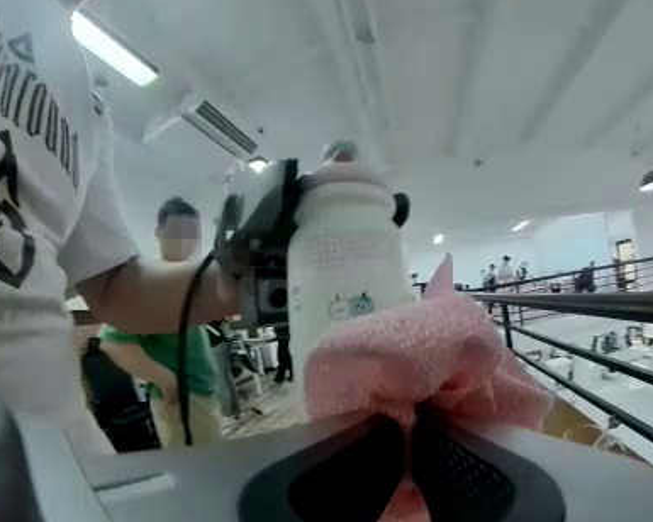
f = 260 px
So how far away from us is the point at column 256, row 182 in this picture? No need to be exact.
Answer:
From the lens, the point at column 256, row 182 is about 166 mm away.
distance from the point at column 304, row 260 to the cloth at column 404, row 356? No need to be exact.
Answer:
Straight-line distance, the point at column 304, row 260 to the cloth at column 404, row 356: 78 mm.
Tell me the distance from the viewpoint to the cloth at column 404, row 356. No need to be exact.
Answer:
Relative to the camera, the cloth at column 404, row 356 sits at a depth of 89 mm.
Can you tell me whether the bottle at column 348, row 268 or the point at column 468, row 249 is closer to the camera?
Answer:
The bottle at column 348, row 268 and the point at column 468, row 249 differ in depth, and the closer of them is the bottle at column 348, row 268.
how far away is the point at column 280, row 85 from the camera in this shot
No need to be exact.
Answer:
The distance from the camera to the point at column 280, row 85 is 2653 mm.
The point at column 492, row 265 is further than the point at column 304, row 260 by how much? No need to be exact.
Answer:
Measured from the camera, the point at column 492, row 265 sits behind the point at column 304, row 260 by 4167 mm.
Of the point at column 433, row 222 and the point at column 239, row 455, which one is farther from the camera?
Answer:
Out of the point at column 239, row 455 and the point at column 433, row 222, the one further from the camera is the point at column 433, row 222.
